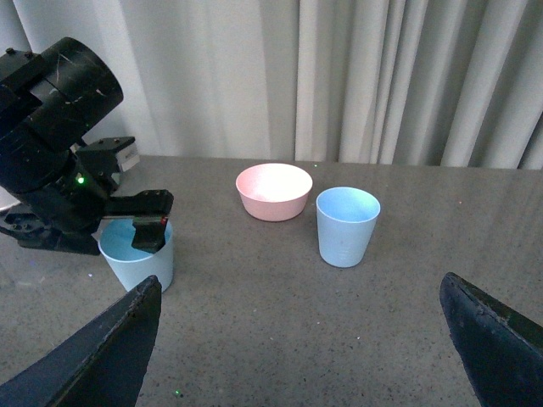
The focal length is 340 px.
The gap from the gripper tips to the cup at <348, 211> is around 14.6 inches.
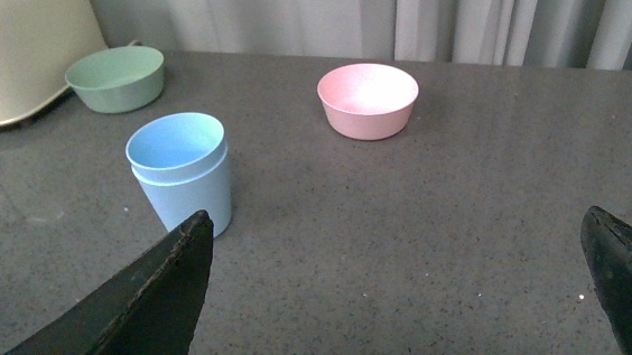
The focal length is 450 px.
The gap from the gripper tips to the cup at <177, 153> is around 13.9 inches.
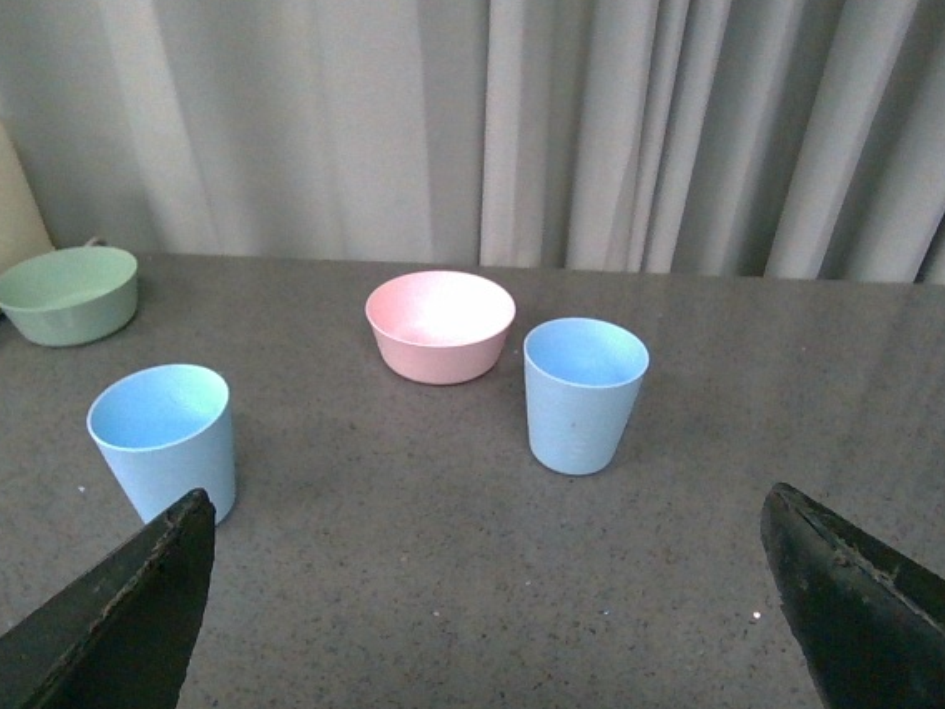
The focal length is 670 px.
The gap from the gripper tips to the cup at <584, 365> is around 14.7 inches.
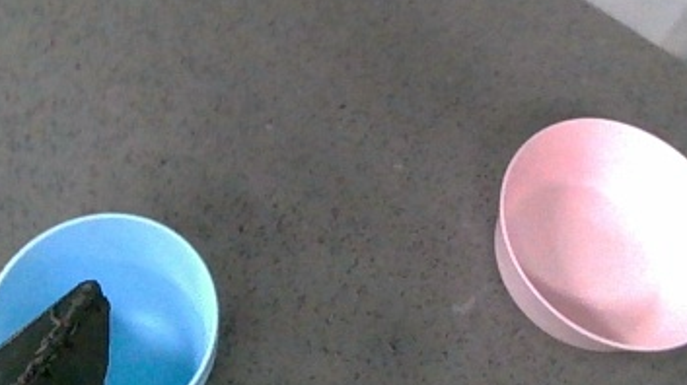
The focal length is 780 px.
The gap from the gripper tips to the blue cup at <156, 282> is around 9.3 inches.
